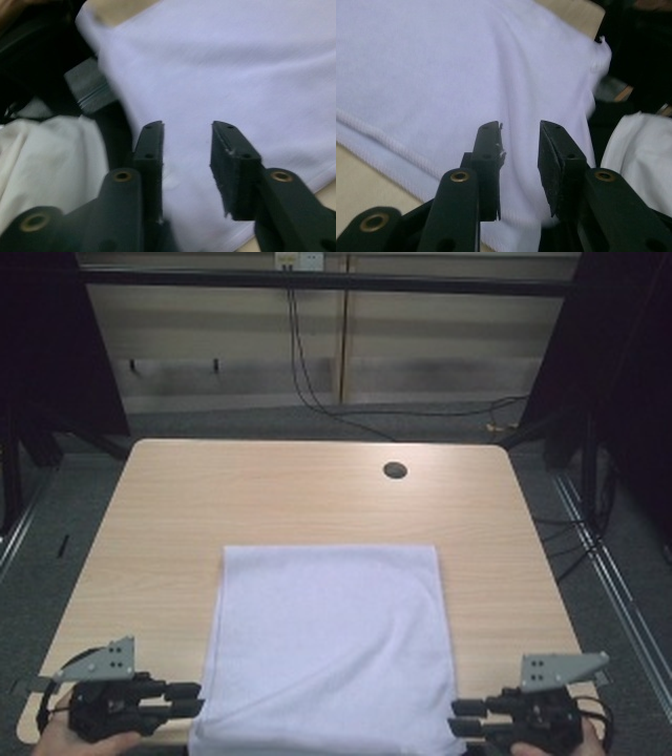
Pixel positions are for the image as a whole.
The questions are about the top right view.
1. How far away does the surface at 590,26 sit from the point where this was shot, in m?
0.454 m, roughly.
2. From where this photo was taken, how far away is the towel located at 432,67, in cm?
Looks like 23.8 cm.
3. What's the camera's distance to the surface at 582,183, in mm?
The surface at 582,183 sits about 75 mm away.
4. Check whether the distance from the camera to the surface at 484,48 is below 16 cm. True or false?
false
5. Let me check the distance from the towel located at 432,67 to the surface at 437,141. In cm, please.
~9.0 cm
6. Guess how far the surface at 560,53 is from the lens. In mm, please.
Roughly 338 mm.
